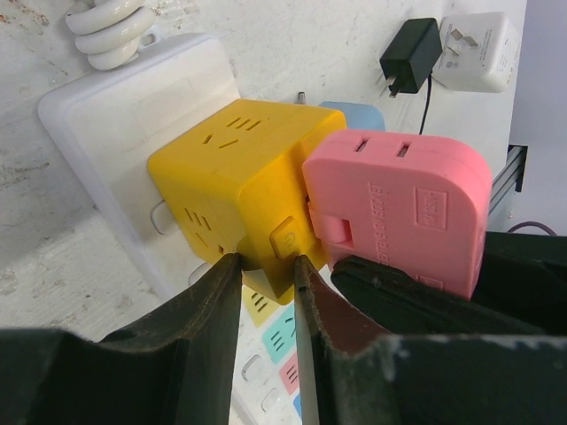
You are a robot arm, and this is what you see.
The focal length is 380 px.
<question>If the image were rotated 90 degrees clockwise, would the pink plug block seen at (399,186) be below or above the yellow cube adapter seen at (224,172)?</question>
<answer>below</answer>
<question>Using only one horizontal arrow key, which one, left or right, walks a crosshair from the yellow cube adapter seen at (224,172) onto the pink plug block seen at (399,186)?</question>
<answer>right</answer>
